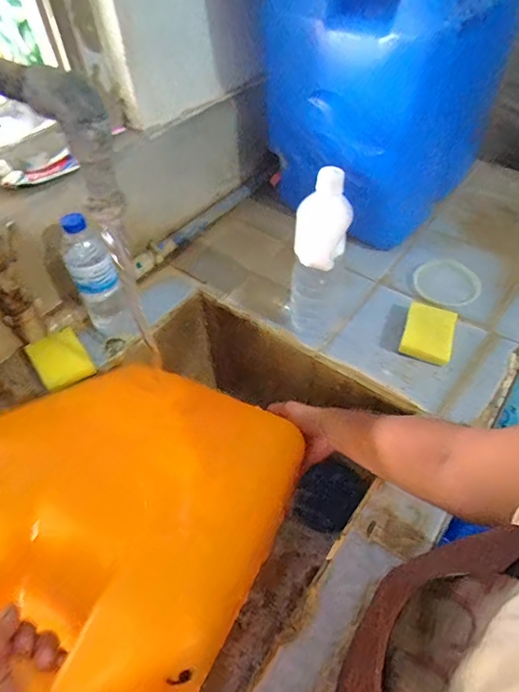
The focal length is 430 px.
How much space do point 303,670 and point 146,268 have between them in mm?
635

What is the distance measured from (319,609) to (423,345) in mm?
379

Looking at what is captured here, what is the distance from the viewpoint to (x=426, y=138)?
72.3 centimetres

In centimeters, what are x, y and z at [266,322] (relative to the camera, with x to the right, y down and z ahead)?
(1.2, -3.9, 71.5)

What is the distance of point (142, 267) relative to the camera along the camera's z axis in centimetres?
78.4

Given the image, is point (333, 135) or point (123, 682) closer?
point (123, 682)

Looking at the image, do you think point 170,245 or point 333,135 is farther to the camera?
point 170,245

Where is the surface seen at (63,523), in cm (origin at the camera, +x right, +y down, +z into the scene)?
(-16.7, 15.1, 36.7)

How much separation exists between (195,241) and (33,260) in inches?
12.21

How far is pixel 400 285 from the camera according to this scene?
30.08 inches

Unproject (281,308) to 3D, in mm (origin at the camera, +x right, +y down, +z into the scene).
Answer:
(37, -65, 749)

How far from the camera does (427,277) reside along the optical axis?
75.3 cm

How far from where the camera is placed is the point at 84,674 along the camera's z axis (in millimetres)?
288

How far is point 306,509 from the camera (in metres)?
0.75

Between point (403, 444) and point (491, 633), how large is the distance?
0.27 m

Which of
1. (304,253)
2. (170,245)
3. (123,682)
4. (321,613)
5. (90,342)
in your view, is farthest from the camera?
(170,245)

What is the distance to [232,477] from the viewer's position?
1.560 ft

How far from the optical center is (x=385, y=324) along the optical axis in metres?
0.70

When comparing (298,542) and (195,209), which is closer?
(298,542)

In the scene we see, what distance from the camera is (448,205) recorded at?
34.92 inches

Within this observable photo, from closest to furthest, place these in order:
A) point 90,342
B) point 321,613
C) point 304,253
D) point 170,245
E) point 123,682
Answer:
point 123,682 → point 321,613 → point 304,253 → point 90,342 → point 170,245

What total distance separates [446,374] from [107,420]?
19.09 inches

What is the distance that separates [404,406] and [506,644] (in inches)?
16.79
